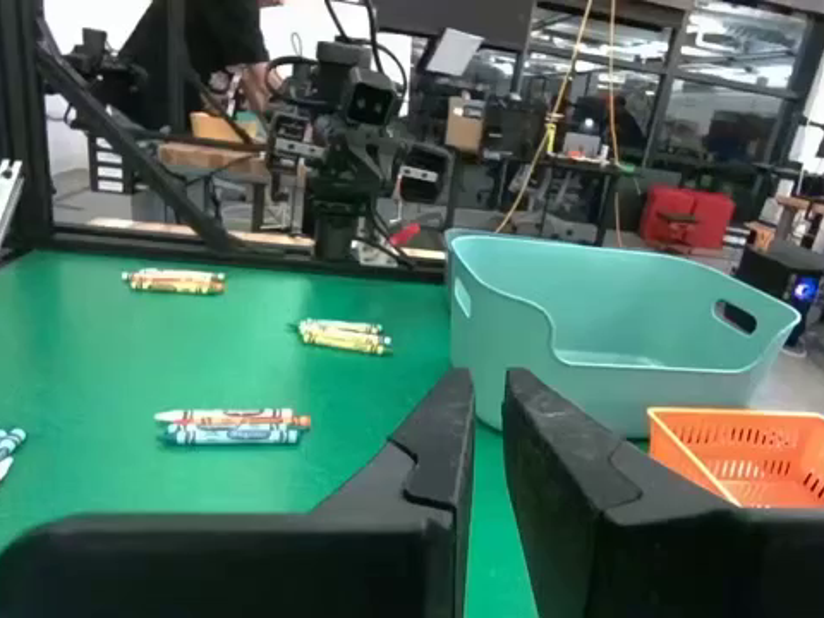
The distance separating the pale blue crayon at (182, 435) from the fingertips is 0.328 m.
Along the tool axis, the orange bin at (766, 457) sits beyond the tool tip by 0.254 m.
The off-center distance of the orange bin from the gripper centerline is 0.231 m right.
From the wrist cam's viewpoint, getting the tool on the orange bin means going down.
